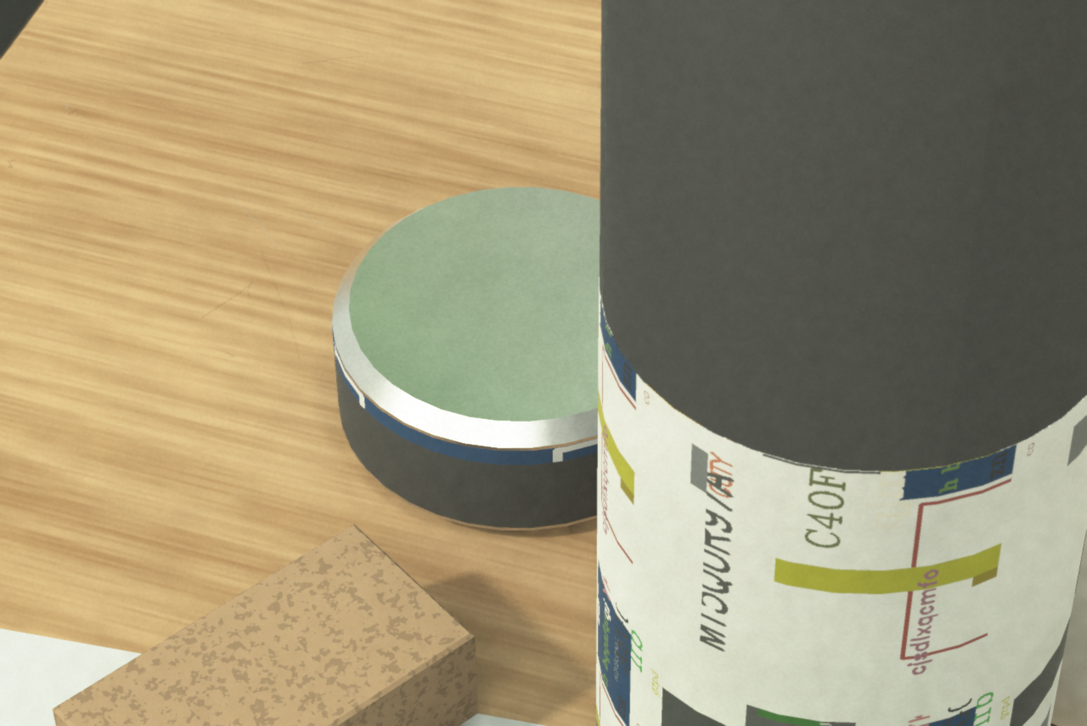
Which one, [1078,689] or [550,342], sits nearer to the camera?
[1078,689]

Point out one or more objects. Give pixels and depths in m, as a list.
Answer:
- can [477, 358]: 0.648 m

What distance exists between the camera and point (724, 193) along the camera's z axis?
0.43 meters

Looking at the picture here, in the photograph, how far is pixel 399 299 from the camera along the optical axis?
2.171ft

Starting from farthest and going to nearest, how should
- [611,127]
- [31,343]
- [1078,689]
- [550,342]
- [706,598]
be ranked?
1. [31,343]
2. [550,342]
3. [1078,689]
4. [706,598]
5. [611,127]

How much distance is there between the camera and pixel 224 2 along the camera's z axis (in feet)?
2.61

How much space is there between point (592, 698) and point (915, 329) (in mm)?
208

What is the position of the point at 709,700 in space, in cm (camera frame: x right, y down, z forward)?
(2.9, 5.9, 51.2)

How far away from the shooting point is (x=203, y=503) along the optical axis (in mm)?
665

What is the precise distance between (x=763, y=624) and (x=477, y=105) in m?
0.30

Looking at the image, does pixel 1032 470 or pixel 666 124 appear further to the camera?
pixel 1032 470

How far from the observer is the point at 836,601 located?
48.2 cm

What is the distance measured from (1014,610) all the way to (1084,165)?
0.329 ft

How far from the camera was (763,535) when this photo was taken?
47.5 centimetres

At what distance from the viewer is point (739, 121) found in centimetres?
41.8

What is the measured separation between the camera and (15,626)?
2.101 ft

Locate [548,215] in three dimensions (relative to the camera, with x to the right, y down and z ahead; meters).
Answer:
(0.001, -0.034, 0.681)

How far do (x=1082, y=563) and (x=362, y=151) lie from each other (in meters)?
0.25
